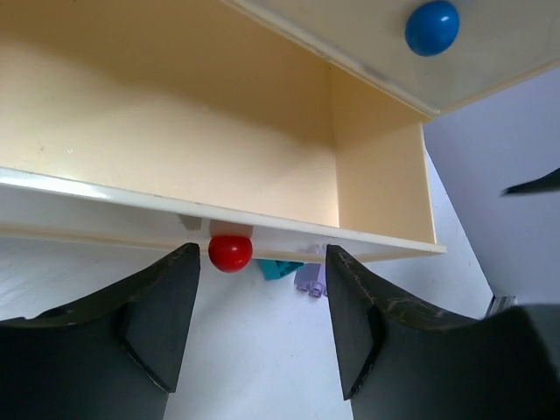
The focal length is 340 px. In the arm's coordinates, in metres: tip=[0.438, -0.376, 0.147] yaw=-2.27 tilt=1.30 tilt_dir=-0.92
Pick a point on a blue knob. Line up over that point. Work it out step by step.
Blue knob: pixel (432, 26)
Spot straight below the gripper: (261, 251)
Error right in the image ≈ 0.017 m
Error up in the image ≈ 0.072 m
Image right, in the arm's axes = (cos(yaw), sin(yaw)) = (cos(-2.27), sin(-2.27)) = (-0.644, -0.765)
Image up, in the arm's axes = (-sin(yaw), cos(yaw)) = (0.765, -0.644)
Move = error right * image right + error up * image up = 0.017 * (-0.644, -0.765) + 0.072 * (0.765, -0.644) = (0.044, -0.059) m
Target = tip + move = (0.438, -0.376) + (0.044, -0.059) = (0.482, -0.435) m
Distance to move = sqrt(0.044^2 + (-0.059)^2) = 0.074 m
Already lined up (within 0.02 m)? 0.074 >= 0.02, so no
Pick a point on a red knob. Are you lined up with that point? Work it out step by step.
Red knob: pixel (230, 253)
Spot straight below the gripper: (261, 251)
Error right in the image ≈ -0.016 m
Error up in the image ≈ -0.003 m
Image right, in the arm's axes = (cos(yaw), sin(yaw)) = (cos(-2.27), sin(-2.27)) = (-0.644, -0.765)
Image up, in the arm's axes = (-sin(yaw), cos(yaw)) = (0.765, -0.644)
Move = error right * image right + error up * image up = -0.016 * (-0.644, -0.765) + (-0.003) * (0.765, -0.644) = (0.008, 0.014) m
Target = tip + move = (0.438, -0.376) + (0.008, 0.014) = (0.446, -0.362) m
Distance to move = sqrt(0.008^2 + 0.014^2) = 0.016 m
Lined up (within 0.02 m)? 0.016 < 0.02, so yes
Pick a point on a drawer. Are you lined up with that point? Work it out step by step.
Drawer: pixel (170, 108)
Spot straight below the gripper: (261, 251)
Error right in the image ≈ -0.034 m
Error up in the image ≈ 0.080 m
Image right, in the arm's axes = (cos(yaw), sin(yaw)) = (cos(-2.27), sin(-2.27)) = (-0.644, -0.765)
Image up, in the arm's axes = (-sin(yaw), cos(yaw)) = (0.765, -0.644)
Move = error right * image right + error up * image up = -0.034 * (-0.644, -0.765) + 0.080 * (0.765, -0.644) = (0.083, -0.026) m
Target = tip + move = (0.438, -0.376) + (0.083, -0.026) = (0.521, -0.402) m
Distance to move = sqrt(0.083^2 + (-0.026)^2) = 0.087 m
Lined up (within 0.02 m)? 0.087 >= 0.02, so no
